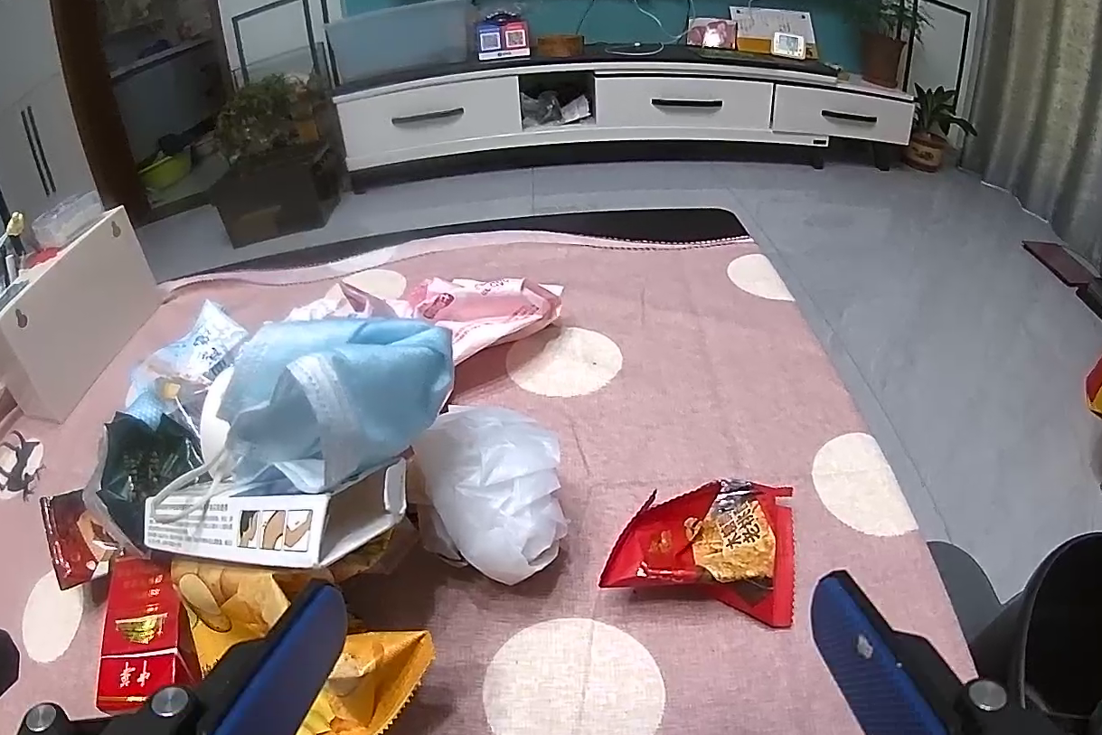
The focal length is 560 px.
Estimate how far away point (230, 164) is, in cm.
154.3
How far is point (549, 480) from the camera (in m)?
0.213
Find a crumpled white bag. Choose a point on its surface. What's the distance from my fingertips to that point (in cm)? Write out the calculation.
Where the fingertips would meet: at (590, 576), depth: about 12.9 cm
Crumpled white bag: at (497, 500), depth: about 20.6 cm
Ahead = object depth - fingertip depth = 20.6 - 12.9 = 7.7 cm
Right of the fingertips: about -3.4 cm
Down from the fingertips: about -0.7 cm
Distance = sqrt(ahead^2 + right^2 + down^2) = sqrt(7.7^2 + (-3.4)^2 + (-0.7)^2) = 8.4 cm
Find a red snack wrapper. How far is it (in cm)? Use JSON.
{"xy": [705, 550], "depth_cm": 21.9}
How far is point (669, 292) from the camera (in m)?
0.400
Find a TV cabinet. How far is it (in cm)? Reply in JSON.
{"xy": [619, 107], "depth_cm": 159.7}
